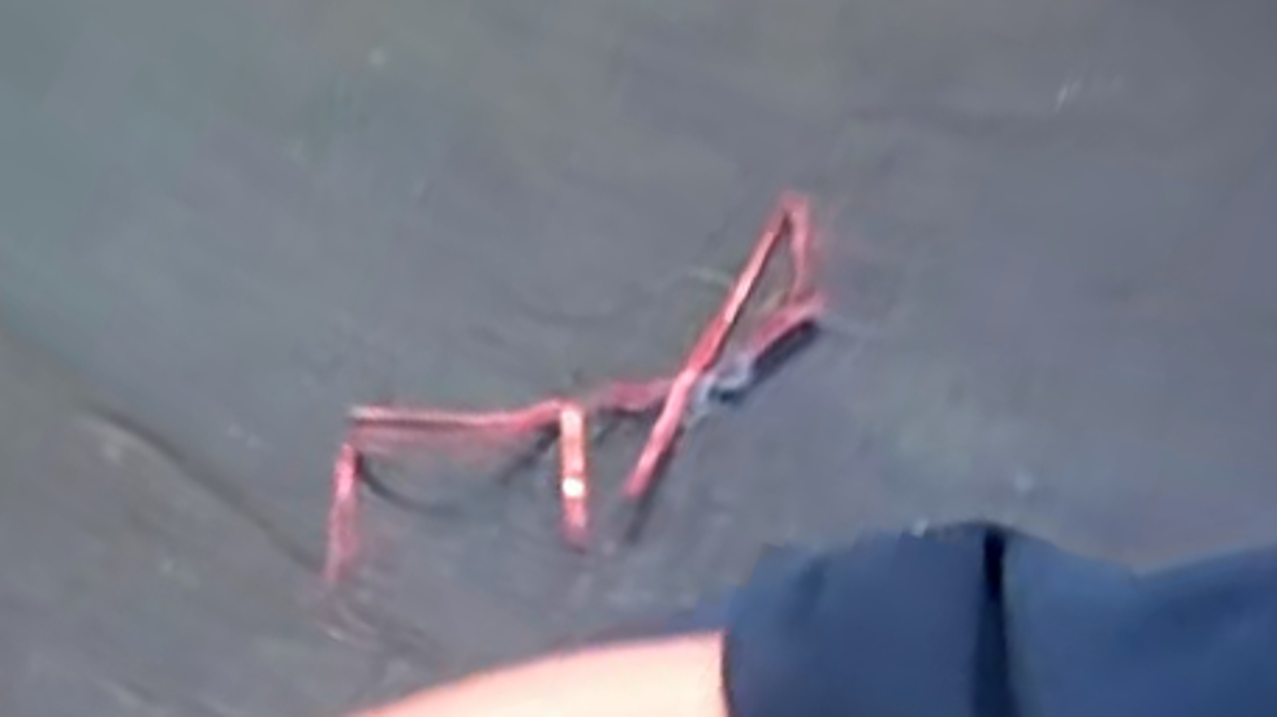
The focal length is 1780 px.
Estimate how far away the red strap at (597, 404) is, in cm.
100.0
